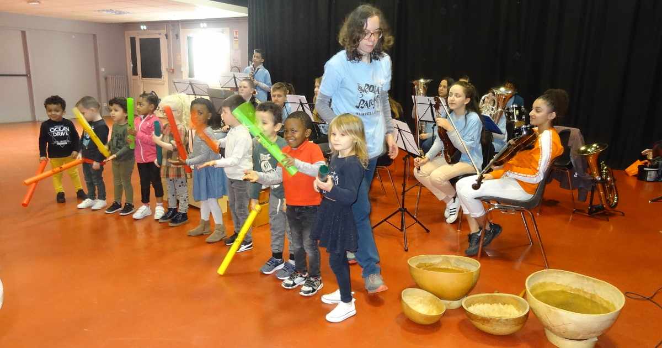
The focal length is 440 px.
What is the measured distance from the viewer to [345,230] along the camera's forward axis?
257 cm

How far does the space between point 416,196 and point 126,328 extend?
3.81 metres

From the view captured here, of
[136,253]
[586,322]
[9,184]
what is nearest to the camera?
[586,322]

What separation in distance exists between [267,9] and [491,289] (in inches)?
396

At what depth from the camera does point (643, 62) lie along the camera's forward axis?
700 centimetres

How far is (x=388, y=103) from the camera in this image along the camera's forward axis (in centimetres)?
311

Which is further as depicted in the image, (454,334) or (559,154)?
(559,154)

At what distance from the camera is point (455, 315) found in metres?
2.77

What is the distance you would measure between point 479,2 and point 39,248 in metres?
7.92

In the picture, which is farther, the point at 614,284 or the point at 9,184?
the point at 9,184

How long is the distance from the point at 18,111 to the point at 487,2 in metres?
13.1

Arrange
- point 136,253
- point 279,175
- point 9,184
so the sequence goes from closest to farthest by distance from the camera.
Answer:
point 279,175
point 136,253
point 9,184

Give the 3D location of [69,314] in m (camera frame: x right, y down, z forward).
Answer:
(-1.61, 0.86, 2.72)

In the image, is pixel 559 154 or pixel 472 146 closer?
pixel 559 154

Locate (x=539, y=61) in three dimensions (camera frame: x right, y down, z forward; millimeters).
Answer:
(3680, -1988, 7789)

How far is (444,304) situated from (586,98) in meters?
6.28

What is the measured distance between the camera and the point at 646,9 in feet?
22.4

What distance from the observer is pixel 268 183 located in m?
3.01

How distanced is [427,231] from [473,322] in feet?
5.96

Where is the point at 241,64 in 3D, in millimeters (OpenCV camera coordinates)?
(-2680, -3274, 13211)

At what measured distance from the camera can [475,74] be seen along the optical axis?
8.53 m

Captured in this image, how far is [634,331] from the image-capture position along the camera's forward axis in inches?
103

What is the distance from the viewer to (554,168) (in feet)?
16.8
